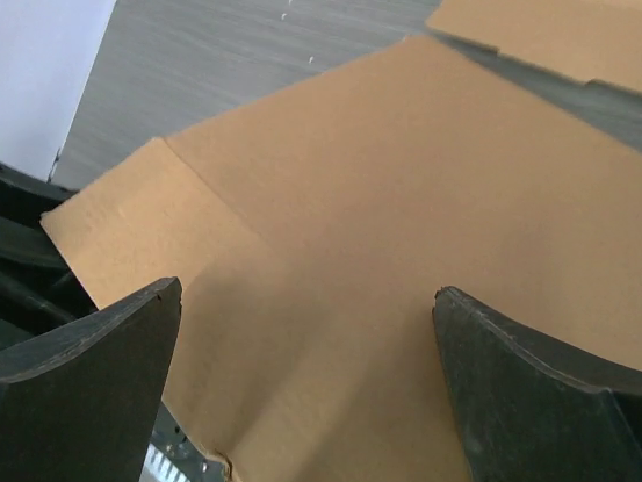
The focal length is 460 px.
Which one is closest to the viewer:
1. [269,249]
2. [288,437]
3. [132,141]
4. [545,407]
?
[545,407]

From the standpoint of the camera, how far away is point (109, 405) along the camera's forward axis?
3.87 inches

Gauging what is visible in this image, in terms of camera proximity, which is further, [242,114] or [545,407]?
[242,114]

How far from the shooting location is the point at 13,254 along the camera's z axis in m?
0.164

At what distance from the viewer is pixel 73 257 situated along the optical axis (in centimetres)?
16.6

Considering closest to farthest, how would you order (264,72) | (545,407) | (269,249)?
(545,407) → (269,249) → (264,72)

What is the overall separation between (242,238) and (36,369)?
0.305 feet

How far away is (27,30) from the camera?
0.514m

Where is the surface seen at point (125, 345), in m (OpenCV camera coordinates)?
(-0.046, 0.025, 0.107)

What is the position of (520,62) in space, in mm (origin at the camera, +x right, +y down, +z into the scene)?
(136, -122, 310)

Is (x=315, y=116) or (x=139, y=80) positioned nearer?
(x=315, y=116)

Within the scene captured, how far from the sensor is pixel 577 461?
2.77 inches

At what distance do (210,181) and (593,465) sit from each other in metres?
0.149

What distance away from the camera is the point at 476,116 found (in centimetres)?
24.7

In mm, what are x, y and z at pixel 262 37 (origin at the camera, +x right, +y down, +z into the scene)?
(-53, -187, 414)

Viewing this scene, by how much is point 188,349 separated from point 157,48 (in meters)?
0.429

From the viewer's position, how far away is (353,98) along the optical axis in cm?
23.4

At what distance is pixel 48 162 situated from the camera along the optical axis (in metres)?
0.597

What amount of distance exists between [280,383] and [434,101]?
0.179 meters

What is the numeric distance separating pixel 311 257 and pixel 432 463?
7.5cm

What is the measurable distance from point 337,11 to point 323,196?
0.869 ft

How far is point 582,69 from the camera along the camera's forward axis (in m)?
0.289

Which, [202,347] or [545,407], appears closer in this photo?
[545,407]
